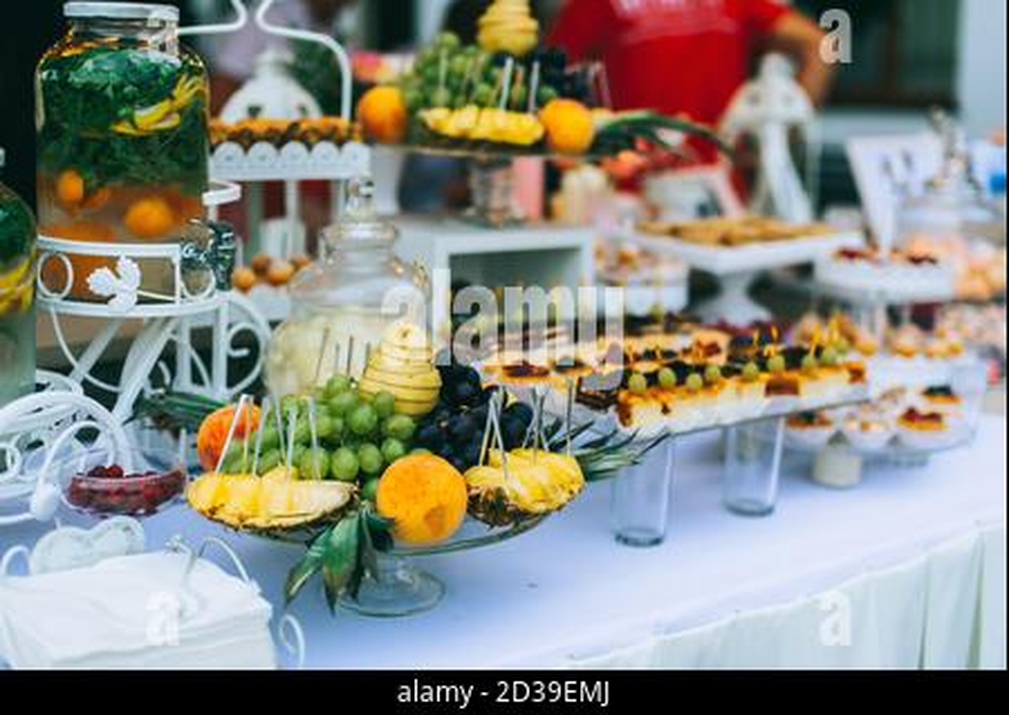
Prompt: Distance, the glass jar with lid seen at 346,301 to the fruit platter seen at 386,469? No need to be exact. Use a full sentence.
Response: The actual distance between the glass jar with lid seen at 346,301 and the fruit platter seen at 386,469 is close to 0.4 m.

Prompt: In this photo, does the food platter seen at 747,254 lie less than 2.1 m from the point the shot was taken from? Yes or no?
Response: No

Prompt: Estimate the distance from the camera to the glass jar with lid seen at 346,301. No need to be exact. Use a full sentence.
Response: Along the camera's viewing axis, the glass jar with lid seen at 346,301 is 2.3 m out.

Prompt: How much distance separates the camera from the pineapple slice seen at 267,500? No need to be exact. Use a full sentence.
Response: Looking through the camera, the pineapple slice seen at 267,500 is about 1.8 m away.

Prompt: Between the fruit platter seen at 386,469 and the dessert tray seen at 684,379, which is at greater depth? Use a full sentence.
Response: Of the fruit platter seen at 386,469 and the dessert tray seen at 684,379, the one farther from the camera is the dessert tray.

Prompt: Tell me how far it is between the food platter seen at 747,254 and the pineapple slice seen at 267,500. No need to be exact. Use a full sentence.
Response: distance from the food platter seen at 747,254 to the pineapple slice seen at 267,500 is roughly 1.2 m

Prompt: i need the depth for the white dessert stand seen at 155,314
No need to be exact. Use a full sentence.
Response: The white dessert stand seen at 155,314 lies at roughly 2.1 m from the camera.

